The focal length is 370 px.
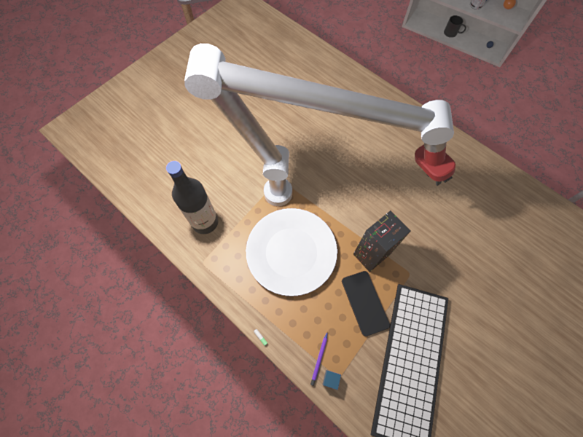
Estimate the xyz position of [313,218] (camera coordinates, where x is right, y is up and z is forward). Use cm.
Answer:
(6.2, -0.1, 101.2)

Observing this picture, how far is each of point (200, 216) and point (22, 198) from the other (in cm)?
161.1

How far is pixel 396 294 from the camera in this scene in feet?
3.092

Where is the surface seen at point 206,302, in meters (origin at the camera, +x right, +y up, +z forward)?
(-0.407, -0.404, 1.755)

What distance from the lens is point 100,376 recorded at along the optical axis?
1629mm

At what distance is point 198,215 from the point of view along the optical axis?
35.41 inches

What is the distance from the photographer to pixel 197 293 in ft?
5.814

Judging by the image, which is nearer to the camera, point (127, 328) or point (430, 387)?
point (430, 387)

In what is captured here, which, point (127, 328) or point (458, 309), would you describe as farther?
point (127, 328)

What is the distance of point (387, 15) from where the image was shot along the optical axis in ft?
8.189

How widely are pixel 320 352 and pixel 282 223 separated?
1.146ft

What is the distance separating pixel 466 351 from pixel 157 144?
1.036 meters

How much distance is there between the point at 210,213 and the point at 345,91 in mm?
462

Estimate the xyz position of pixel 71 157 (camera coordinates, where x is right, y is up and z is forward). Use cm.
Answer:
(-66.9, 18.5, 111.0)

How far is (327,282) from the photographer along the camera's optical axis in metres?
0.966

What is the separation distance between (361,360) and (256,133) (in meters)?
0.594

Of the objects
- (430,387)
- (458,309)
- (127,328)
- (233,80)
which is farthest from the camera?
(127,328)

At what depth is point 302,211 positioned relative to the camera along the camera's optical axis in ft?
3.338

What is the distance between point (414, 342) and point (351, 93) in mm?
606

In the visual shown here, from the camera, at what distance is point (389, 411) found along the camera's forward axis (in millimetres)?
836

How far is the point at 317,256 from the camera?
98.9 centimetres

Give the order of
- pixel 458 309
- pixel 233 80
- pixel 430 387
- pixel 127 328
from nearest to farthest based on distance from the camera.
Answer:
pixel 233 80
pixel 430 387
pixel 458 309
pixel 127 328
